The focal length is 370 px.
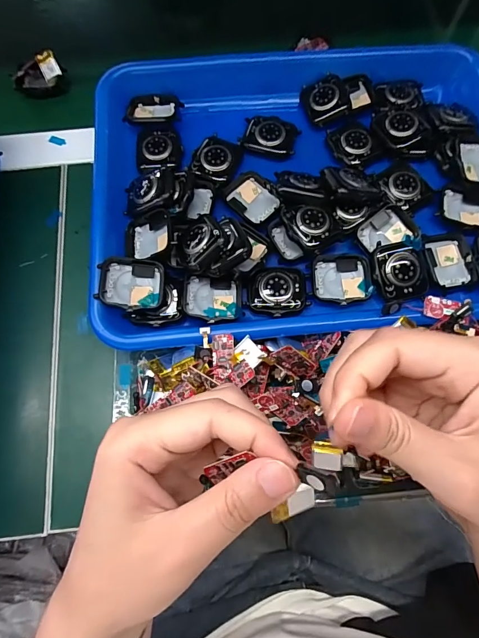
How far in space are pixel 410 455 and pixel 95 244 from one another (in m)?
0.229

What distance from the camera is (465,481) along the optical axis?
13.6cm

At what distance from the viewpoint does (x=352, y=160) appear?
30.4 cm

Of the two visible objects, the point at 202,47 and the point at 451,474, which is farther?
the point at 202,47

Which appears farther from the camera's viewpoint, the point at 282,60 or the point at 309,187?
the point at 282,60

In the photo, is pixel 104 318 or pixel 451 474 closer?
pixel 451 474

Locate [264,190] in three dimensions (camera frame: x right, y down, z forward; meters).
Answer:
(0.020, -0.103, 0.301)

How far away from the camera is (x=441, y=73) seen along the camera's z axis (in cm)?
33.5

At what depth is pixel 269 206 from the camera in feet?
0.969

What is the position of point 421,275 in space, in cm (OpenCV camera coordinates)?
(13.0, -3.1, 26.8)

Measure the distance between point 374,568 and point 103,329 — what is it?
335 mm

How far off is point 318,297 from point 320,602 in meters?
0.269

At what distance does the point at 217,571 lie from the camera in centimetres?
37.2

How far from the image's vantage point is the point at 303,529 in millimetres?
381

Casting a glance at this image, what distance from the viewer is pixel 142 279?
0.872 ft

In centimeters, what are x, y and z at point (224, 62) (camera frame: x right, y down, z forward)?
(-1.3, -21.5, 31.5)

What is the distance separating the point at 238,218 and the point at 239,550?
0.331m

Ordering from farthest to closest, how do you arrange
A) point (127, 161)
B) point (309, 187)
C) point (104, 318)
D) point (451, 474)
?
point (127, 161) > point (309, 187) > point (104, 318) > point (451, 474)

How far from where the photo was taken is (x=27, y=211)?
311mm

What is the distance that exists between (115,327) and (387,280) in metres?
0.193

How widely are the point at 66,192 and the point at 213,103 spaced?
0.494ft

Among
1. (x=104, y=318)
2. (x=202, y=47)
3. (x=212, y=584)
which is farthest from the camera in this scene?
(x=202, y=47)

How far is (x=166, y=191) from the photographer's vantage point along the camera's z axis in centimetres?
27.4
